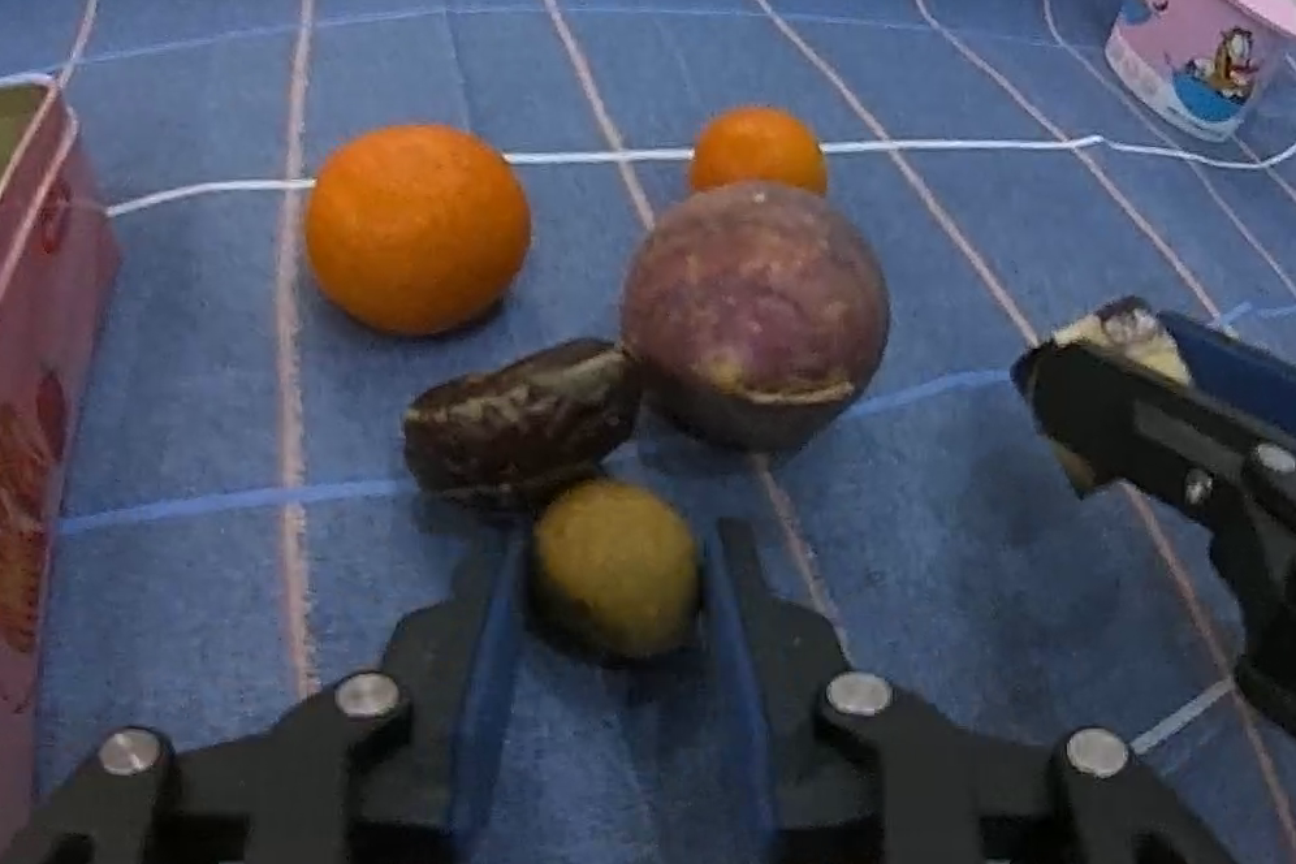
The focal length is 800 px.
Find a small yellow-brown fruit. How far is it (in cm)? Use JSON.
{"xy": [617, 587], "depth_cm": 10.9}
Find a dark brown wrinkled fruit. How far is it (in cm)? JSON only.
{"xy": [519, 424], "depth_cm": 11.7}
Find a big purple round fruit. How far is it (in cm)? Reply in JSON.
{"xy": [751, 314], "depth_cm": 12.7}
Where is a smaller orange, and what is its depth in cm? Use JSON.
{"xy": [757, 154], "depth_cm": 18.0}
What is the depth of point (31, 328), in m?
0.118
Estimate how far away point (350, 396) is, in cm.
14.8
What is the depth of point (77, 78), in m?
0.214
